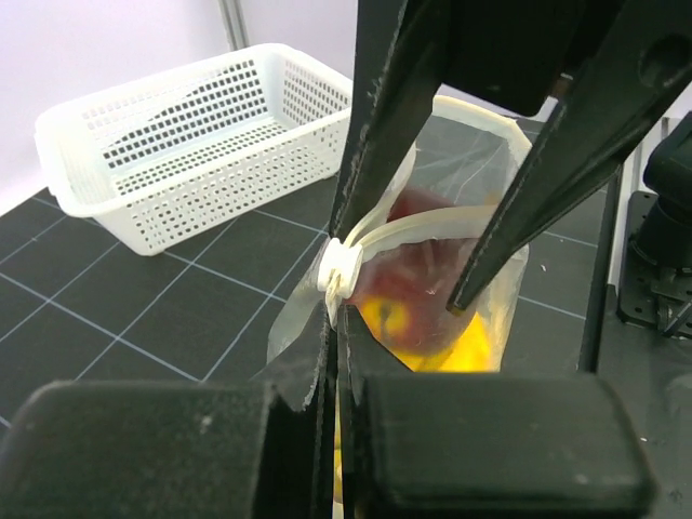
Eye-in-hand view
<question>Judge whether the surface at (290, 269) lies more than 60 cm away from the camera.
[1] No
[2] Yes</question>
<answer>1</answer>
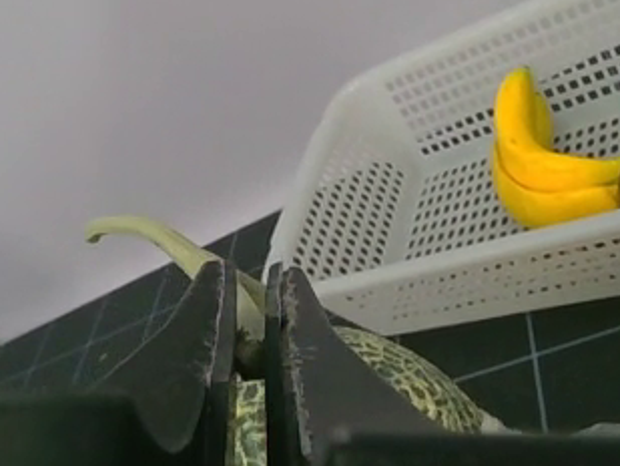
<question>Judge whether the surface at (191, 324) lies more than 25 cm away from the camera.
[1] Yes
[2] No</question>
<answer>2</answer>
